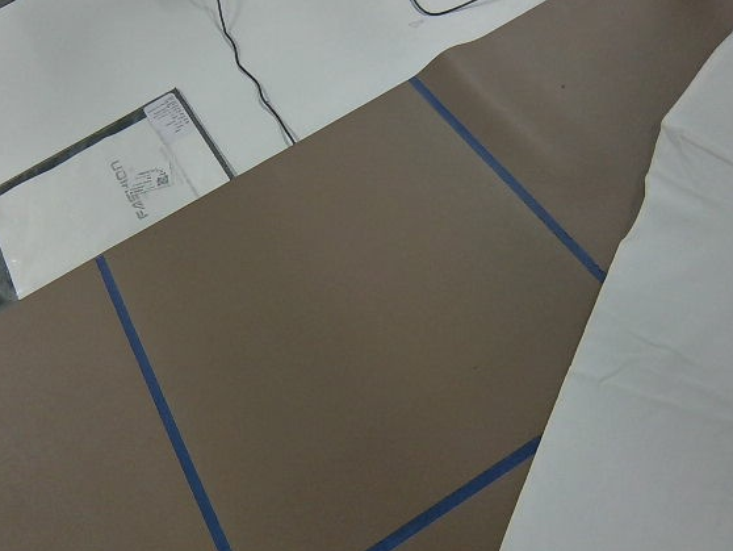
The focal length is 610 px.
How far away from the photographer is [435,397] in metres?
0.530

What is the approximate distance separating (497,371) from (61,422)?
0.403m

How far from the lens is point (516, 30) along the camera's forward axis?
2.350 feet

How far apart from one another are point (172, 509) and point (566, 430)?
336 millimetres

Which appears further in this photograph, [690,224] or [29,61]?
[29,61]

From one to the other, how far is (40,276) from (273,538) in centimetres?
48.7

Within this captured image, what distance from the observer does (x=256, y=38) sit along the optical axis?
0.920 metres

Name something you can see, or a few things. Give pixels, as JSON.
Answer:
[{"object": "flat clear packet", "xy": [82, 213]}]

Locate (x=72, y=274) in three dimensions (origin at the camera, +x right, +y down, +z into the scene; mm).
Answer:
(-312, -1, 640)

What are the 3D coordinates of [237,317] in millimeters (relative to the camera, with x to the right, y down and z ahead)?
(-126, 41, 591)

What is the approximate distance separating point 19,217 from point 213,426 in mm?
486

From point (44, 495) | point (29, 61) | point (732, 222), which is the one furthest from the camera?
point (29, 61)

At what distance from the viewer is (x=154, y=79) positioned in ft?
2.980

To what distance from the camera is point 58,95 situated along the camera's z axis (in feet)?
3.022

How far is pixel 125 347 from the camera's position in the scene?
59.1 cm

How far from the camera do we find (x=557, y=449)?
0.498 metres

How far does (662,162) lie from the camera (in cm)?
60.9

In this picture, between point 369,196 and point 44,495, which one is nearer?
point 44,495
